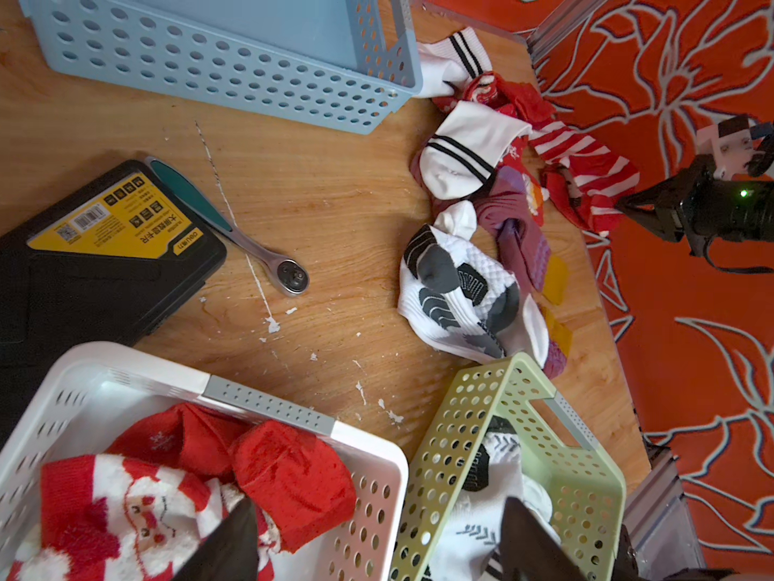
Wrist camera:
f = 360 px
Question: Should a planner that only sees the right half of the picture be able to grasp the black tool case @ (x=23, y=278)?
Answer: No.

Question: To bring the ratchet wrench @ (x=292, y=276) within the gripper's grasp, should the gripper travel toward the camera image's left side?
Answer: Yes.

Question: From the wrist camera's view, on which side of the gripper, right or left, could another object sit while sharing the ratchet wrench @ (x=292, y=276)'s side?
Answer: Left.

